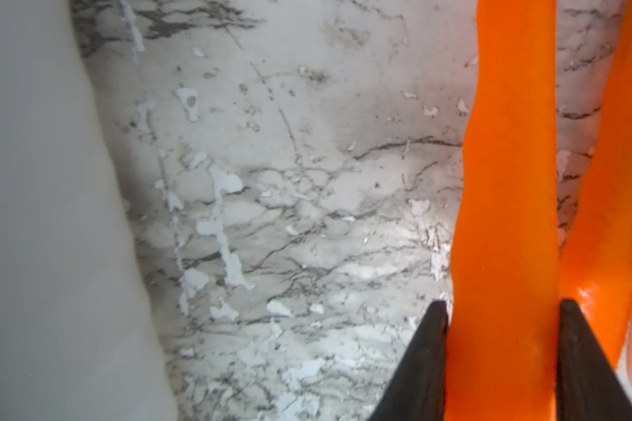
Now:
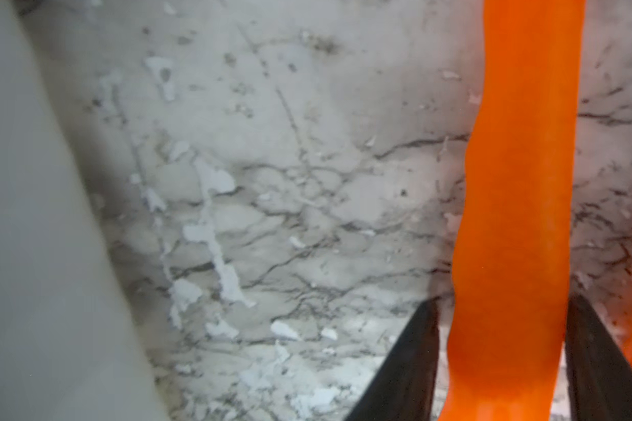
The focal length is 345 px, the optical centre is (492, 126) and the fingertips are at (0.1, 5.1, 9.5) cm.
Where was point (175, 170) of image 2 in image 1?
[193, 176]
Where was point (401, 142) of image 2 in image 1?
[374, 146]
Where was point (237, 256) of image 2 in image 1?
[241, 245]
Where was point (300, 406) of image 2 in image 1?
[290, 379]
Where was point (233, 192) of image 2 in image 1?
[240, 192]
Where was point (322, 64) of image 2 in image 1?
[315, 90]
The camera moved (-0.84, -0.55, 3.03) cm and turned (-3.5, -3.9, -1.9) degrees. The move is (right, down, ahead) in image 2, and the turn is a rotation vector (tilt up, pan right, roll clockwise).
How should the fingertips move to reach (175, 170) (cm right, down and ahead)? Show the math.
In image 1: (193, 176)
Lens distortion: small
Corrected for the turn = (193, 176) rotated by (3.5, 3.9, 1.9) degrees = (232, 144)
Parallax in x = 232 - 175 = 57 px
Pixels from centre = 232 - 492 = -260 px
Depth = (focal length × move right - pixels from centre × move ahead) / parallax = (345 × (-0.84) - (-260) × 3.03) / 57 = (-289.8 - (-787.8)) / 57 = 498 / 57 = 8.7 cm
Right of the camera = (x - centre x) × depth / focal length = (175 - 492) × 8.7 / 345 = -8.0 cm
Down from the camera = (y - centre y) × depth / focal length = (170 - 126) × 8.7 / 345 = 1.1 cm
From the fingertips = (right, down, depth) - fingertips = (-8.0, 1.1, 8.7) - (0.1, 5.1, 9.5) = (-8.1, -4.0, -0.8) cm
Between the fingers? no
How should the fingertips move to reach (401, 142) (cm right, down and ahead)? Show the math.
In image 1: (374, 146)
Lens distortion: small
Corrected for the turn = (374, 146) rotated by (3.5, 3.9, 1.9) degrees = (400, 121)
Parallax in y = 121 - 142 = -21 px
Pixels from centre = 121 - 126 = -5 px
Depth = (focal length × move down - pixels from centre × move ahead) / parallax = (345 × (-0.55) - (-5) × 3.03) / (-21) = (-189.75 - (-15.15)) / (-21) = -174.6 / (-21) = 8.3 cm
Right of the camera = (x - centre x) × depth / focal length = (401 - 492) × 8.3 / 345 = -2.2 cm
Down from the camera = (y - centre y) × depth / focal length = (142 - 126) × 8.3 / 345 = 0.4 cm
From the fingertips = (right, down, depth) - fingertips = (-2.2, 0.4, 8.3) - (0.1, 5.1, 9.5) = (-2.3, -4.7, -1.2) cm
Between the fingers? no
